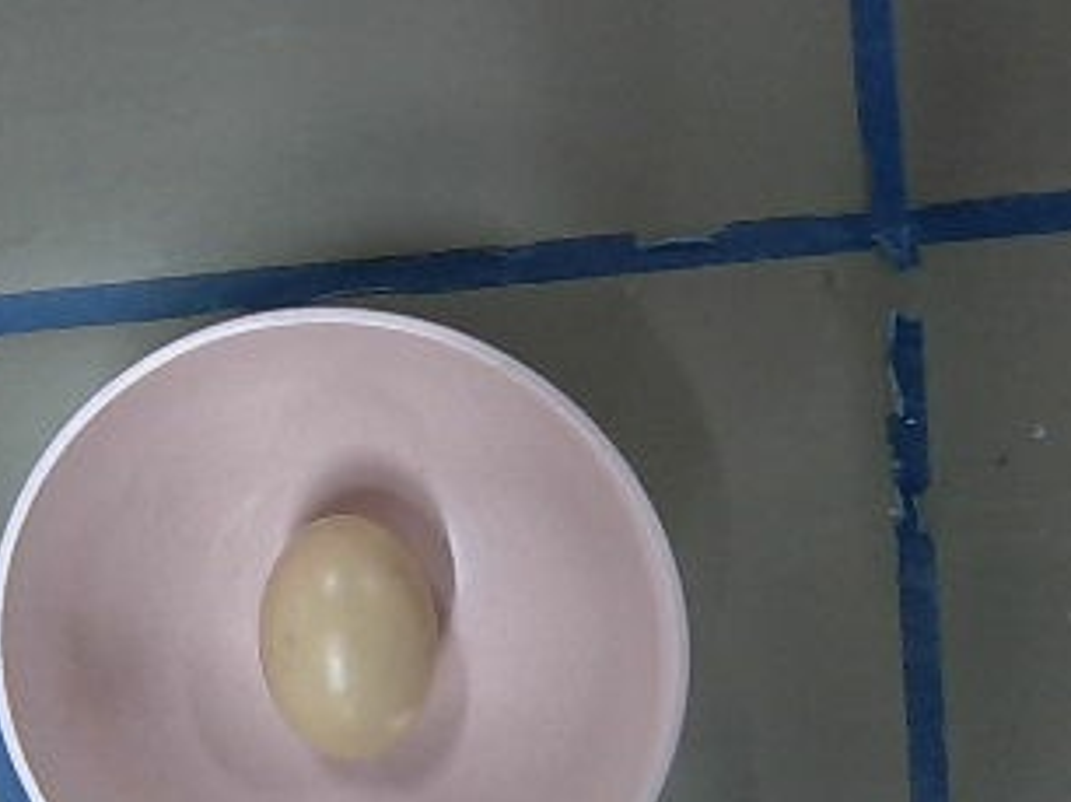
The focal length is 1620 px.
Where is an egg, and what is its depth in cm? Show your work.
Pixel: (351, 621)
Edges: (350, 516), (350, 758)
Apparent size = 758 - 516 = 242 px
Physical size ≈ 5.7 cm
Depth = focal length · physical size / apparent size = 1620 · 5.7 / 242 = 38.2 cm
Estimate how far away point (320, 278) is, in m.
0.40
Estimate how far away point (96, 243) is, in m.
0.40
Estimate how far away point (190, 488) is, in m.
0.39
